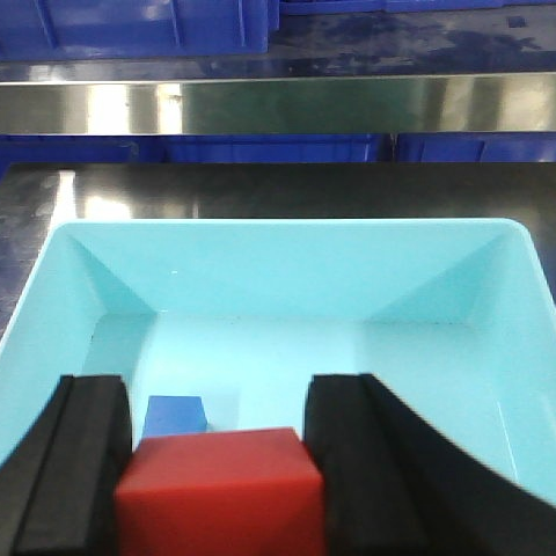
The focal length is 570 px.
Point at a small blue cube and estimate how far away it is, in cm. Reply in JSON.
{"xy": [176, 412], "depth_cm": 36.5}
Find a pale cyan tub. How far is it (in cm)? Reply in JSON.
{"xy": [19, 348], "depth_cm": 34.5}
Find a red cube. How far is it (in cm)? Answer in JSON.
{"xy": [221, 494], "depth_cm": 8.7}
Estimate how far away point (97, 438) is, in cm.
8.8
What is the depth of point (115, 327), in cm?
45.9
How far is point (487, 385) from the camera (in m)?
0.393
